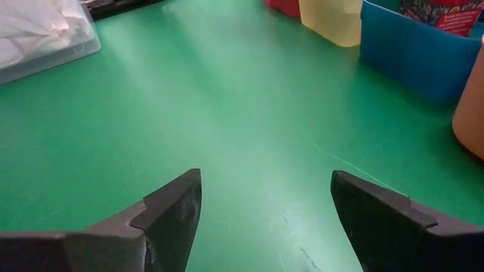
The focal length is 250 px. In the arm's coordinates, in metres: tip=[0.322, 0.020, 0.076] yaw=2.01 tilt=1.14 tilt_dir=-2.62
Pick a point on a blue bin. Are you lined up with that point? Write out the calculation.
Blue bin: at (426, 57)
Going straight down, the gripper lands at: (280, 245)
Error right in the image ~ 0.146 m
Error up in the image ~ 0.140 m
Image right, in the arm's axes = (cos(yaw), sin(yaw)) = (cos(2.01), sin(2.01)) = (-0.425, 0.905)
Image up, in the arm's axes = (-sin(yaw), cos(yaw)) = (-0.905, -0.425)
Move = error right * image right + error up * image up = 0.146 * (-0.425, 0.905) + 0.140 * (-0.905, -0.425) = (-0.189, 0.073) m
New position = tip + move = (0.322, 0.020) + (-0.189, 0.073) = (0.133, 0.093) m
Distance to move = sqrt((-0.189)**2 + 0.073**2) = 0.203 m
Lined up (within 0.02 m)? 0.203 >= 0.02, so no
